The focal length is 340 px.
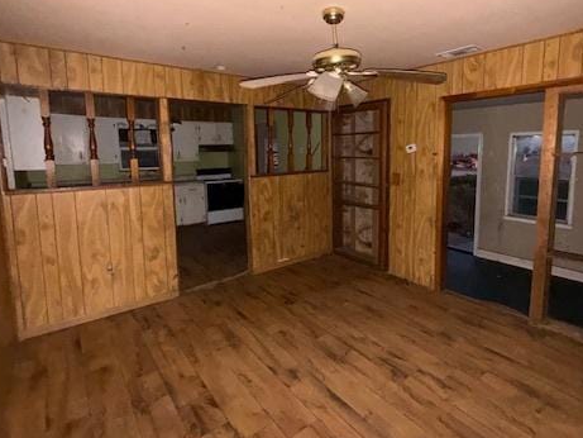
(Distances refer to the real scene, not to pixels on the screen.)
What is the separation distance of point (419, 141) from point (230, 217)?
4322 mm

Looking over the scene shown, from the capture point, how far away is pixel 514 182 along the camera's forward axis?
4584 millimetres

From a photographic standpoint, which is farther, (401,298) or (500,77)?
(401,298)

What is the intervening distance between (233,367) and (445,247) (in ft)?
7.67

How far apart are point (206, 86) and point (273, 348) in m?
2.58

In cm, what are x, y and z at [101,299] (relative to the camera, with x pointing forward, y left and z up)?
(330, 167, -69)

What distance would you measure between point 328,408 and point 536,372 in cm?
141

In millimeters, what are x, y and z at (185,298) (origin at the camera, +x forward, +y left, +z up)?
(3634, 1043, -772)

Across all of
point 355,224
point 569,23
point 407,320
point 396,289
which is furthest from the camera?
point 355,224

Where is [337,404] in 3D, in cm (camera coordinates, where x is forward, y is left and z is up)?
(207, -28, -107)

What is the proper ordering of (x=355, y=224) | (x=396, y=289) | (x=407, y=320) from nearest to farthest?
(x=407, y=320)
(x=396, y=289)
(x=355, y=224)

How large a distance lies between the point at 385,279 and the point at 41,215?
327cm

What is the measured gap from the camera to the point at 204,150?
6.62 meters

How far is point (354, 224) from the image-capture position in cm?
456

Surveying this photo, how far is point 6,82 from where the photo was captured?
2.68 meters

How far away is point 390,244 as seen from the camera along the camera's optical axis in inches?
155

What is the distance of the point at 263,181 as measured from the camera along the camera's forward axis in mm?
4032

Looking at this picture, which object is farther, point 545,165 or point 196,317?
point 196,317

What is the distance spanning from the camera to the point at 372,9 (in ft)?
6.03

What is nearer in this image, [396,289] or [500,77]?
[500,77]

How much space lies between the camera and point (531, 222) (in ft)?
14.3

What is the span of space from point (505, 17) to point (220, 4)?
1.74 m

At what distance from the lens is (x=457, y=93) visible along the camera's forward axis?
291 centimetres
